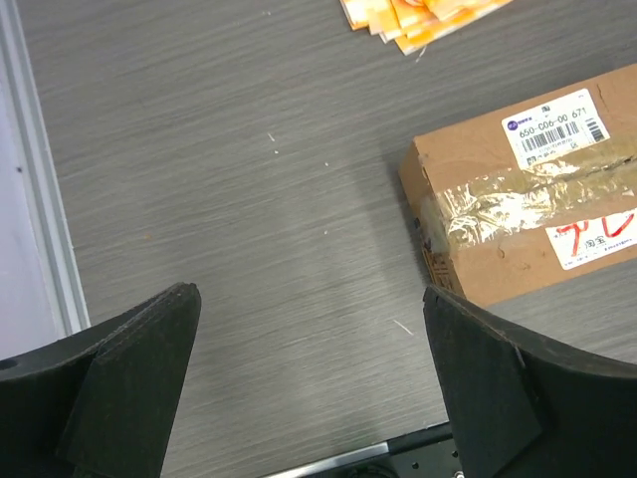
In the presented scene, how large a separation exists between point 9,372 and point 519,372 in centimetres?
9.3

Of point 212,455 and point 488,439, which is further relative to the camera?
point 212,455

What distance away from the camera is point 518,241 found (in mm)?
307

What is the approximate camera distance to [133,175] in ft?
1.402

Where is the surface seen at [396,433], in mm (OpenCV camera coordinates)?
(77, 192, 387)

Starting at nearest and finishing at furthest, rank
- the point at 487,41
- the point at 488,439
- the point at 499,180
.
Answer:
the point at 488,439 → the point at 499,180 → the point at 487,41

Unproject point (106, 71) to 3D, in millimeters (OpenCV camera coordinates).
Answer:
(-243, -194, 441)

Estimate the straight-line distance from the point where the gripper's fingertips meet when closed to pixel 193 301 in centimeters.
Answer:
4.3

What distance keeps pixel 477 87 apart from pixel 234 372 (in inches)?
15.56

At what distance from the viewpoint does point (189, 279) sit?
0.413 meters

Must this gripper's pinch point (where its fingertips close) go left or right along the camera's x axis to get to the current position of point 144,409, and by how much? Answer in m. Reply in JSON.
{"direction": "left", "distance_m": 0.042}

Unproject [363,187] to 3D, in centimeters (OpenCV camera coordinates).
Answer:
(4.7, -5.6, 41.2)

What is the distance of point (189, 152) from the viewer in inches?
16.77

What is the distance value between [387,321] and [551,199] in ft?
0.608

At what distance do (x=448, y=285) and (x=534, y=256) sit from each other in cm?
7.3

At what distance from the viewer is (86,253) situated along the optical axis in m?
0.423

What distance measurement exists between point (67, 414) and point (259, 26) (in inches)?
17.96

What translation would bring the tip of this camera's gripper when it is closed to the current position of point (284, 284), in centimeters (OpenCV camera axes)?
(-3.3, 2.7, 25.8)

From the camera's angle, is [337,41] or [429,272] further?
[337,41]

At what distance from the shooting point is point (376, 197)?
0.410 m

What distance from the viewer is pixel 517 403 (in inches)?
3.18

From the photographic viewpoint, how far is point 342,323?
400 mm

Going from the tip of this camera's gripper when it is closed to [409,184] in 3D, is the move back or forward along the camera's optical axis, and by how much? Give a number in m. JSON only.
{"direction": "forward", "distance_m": 0.225}

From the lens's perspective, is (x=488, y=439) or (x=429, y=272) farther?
(x=429, y=272)

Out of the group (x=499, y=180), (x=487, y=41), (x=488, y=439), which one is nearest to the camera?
(x=488, y=439)

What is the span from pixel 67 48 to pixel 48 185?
161 millimetres

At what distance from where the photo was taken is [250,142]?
1.389 feet
